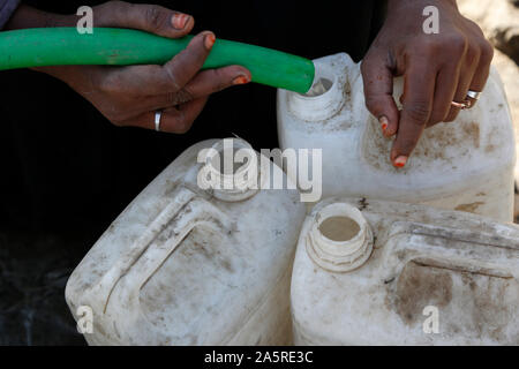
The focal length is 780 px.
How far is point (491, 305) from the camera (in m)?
0.67
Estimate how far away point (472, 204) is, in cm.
81.3
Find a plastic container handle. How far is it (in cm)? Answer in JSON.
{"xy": [155, 249], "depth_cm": 69.6}
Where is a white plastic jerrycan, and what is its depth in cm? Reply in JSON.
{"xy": [193, 260], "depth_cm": 71.6}
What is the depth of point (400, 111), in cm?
72.1
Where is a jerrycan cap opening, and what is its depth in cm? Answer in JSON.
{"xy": [339, 238], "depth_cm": 70.8}
